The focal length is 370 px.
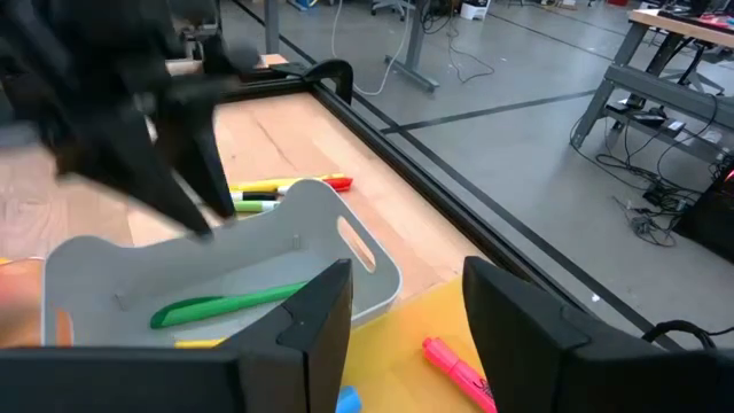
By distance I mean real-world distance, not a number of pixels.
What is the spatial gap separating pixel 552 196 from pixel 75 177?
7.052 ft

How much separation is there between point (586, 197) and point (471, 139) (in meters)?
0.744

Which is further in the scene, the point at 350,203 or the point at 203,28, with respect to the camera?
the point at 350,203

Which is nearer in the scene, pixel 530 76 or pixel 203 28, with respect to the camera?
pixel 203 28

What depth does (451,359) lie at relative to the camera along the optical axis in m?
0.277

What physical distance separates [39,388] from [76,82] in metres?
0.189

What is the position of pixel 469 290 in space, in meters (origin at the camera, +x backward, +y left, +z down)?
(-0.098, -0.027, 0.022)

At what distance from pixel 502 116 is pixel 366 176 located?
2507 mm

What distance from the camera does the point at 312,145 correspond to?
0.507 meters

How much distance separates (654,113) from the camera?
7.723 ft

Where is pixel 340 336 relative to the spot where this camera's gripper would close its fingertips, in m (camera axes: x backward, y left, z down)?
(0.025, 0.017, 0.010)

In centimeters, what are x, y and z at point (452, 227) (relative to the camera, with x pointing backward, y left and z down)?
(-40.9, -9.2, 2.0)

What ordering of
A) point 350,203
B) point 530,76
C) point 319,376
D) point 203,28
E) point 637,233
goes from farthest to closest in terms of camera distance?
point 530,76
point 637,233
point 350,203
point 203,28
point 319,376

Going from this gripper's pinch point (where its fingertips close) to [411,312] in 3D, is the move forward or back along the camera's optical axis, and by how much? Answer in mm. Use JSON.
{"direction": "forward", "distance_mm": 144}

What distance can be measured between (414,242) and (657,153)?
282.7cm

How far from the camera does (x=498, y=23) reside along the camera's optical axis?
463.9 cm

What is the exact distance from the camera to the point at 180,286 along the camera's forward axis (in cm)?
30.1

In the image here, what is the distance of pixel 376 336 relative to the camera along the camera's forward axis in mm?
243

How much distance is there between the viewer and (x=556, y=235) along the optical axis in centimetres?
176.0

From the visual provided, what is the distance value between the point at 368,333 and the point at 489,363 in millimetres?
155

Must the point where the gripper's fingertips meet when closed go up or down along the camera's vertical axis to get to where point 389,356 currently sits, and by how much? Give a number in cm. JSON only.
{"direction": "down", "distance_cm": 8.9}

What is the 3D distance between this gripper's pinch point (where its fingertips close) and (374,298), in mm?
176

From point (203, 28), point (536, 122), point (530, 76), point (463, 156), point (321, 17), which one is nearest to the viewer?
point (203, 28)

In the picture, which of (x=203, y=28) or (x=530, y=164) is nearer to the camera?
(x=203, y=28)

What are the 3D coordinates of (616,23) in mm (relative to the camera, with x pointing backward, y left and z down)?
(-5046, -3400, -2547)

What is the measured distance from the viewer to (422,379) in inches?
10.79

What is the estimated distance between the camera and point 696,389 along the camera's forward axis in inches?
1.48
